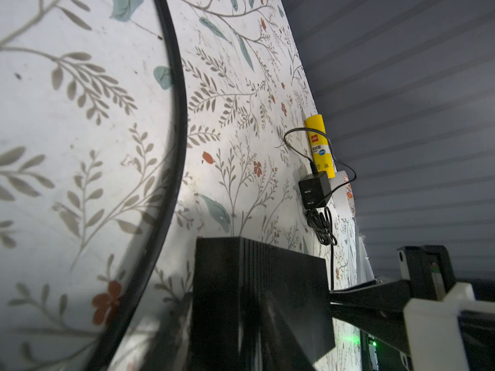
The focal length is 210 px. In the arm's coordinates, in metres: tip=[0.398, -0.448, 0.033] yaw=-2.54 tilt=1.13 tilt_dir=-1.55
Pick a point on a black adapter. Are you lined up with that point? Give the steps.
Black adapter: pixel (313, 184)
Going straight down, the gripper lands at: (224, 306)
Gap right in the image ~ 0.166 m
Gap up in the image ~ 0.107 m
Image right, in the arm's axes = (cos(yaw), sin(yaw)) = (cos(-2.54), sin(-2.54)) = (-0.824, -0.566)
Image up, in the arm's axes = (-sin(yaw), cos(yaw)) = (0.566, -0.824)
Move = gap right * image right + gap up * image up = 0.166 * (-0.824, -0.566) + 0.107 * (0.566, -0.824) = (-0.076, -0.182) m
Goal = tip + move = (0.398, -0.448) + (-0.076, -0.182) = (0.322, -0.630) m
Distance to move = sqrt((-0.076)**2 + (-0.182)**2) = 0.197 m
Lined up (within 0.02 m)? 0.197 >= 0.02, so no
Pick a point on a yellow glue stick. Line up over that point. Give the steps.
Yellow glue stick: pixel (316, 122)
Going straight down, the gripper lands at: (224, 306)
Gap right in the image ~ 0.218 m
Gap up in the image ~ 0.222 m
Image right, in the arm's axes = (cos(yaw), sin(yaw)) = (cos(-2.54), sin(-2.54)) = (-0.824, -0.566)
Image up, in the arm's axes = (-sin(yaw), cos(yaw)) = (0.566, -0.824)
Move = gap right * image right + gap up * image up = 0.218 * (-0.824, -0.566) + 0.222 * (0.566, -0.824) = (-0.054, -0.306) m
Goal = tip + move = (0.398, -0.448) + (-0.054, -0.306) = (0.344, -0.754) m
Distance to move = sqrt((-0.054)**2 + (-0.306)**2) = 0.311 m
Lined up before the move (within 0.02 m)? 0.311 >= 0.02, so no
